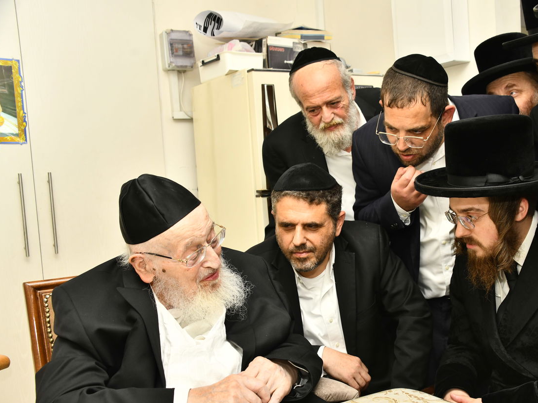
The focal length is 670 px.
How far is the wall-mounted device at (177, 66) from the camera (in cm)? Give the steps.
Edges: (176, 29), (181, 119)
Real size ≈ 39.5 cm
Size in pixels = √((181 − 176)² + (119 − 29)²) = 90 px
Depth = focal length × real size ÷ size in pixels = 670 × 39.5 ÷ 90 = 294.1 cm
